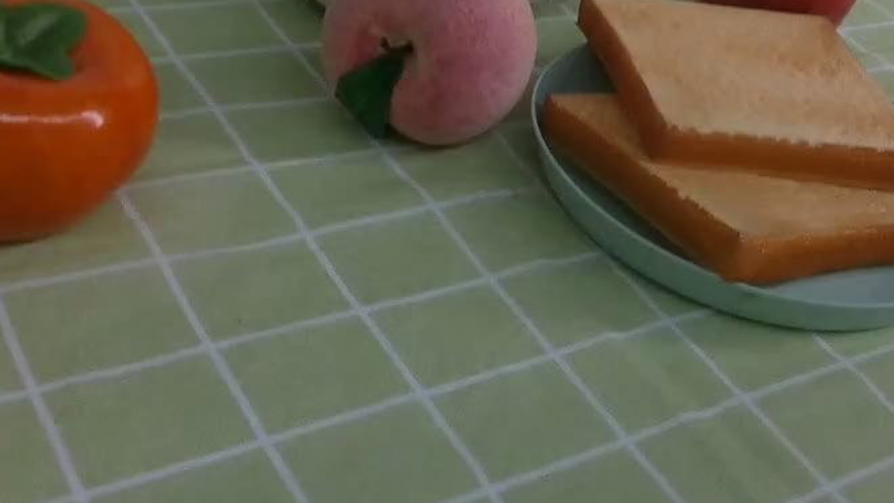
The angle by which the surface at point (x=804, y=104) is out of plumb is 88 deg.
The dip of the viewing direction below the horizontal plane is 37 deg.
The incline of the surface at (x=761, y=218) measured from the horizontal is 9 deg.
